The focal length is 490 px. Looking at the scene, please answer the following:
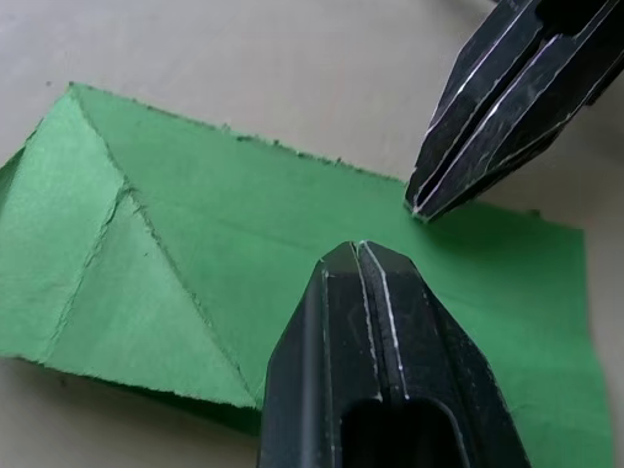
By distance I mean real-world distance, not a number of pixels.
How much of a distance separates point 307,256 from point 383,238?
0.021 m

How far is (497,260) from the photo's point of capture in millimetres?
119

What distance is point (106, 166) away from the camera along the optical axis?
110mm

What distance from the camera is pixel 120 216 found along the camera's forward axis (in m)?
0.103

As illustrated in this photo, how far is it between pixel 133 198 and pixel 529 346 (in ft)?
0.305

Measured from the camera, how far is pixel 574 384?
0.339ft

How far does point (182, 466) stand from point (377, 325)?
0.165ft

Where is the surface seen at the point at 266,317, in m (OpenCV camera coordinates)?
(-0.009, 0.016, 0.096)

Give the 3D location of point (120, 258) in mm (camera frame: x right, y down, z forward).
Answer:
(-38, 5, 98)

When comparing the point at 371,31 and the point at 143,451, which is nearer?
the point at 143,451

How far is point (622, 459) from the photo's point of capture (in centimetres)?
9.8

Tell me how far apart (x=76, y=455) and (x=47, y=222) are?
0.047m

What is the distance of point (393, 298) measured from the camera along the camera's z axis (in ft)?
0.224

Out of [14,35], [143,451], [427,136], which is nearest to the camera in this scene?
[143,451]

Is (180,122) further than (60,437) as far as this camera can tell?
Yes

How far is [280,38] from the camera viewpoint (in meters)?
0.156

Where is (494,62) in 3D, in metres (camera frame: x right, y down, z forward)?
(0.044, -0.041, 0.115)

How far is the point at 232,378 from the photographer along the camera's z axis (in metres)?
0.090

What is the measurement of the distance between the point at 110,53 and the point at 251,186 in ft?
0.230

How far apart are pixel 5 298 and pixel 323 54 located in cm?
11.1

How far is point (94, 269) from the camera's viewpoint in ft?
0.317

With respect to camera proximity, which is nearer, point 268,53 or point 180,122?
point 180,122

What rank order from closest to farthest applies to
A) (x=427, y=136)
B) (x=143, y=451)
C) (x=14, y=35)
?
(x=143, y=451) < (x=427, y=136) < (x=14, y=35)
